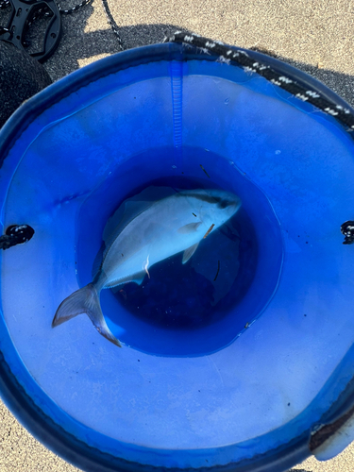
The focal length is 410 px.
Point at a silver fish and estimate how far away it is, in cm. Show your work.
Position in the image: (148, 245)
Edges: (52, 325), (222, 191)
Span in the image = √((222 − 52)² + (325 − 191)²) = 216 px
Real span ≈ 24.0 cm
Distance from the camera = focal length × real span / span in the image = 410 × 24.0 / 216 = 45.6 cm
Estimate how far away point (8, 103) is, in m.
0.435
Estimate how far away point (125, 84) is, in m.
0.350
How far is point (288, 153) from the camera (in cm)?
39.7
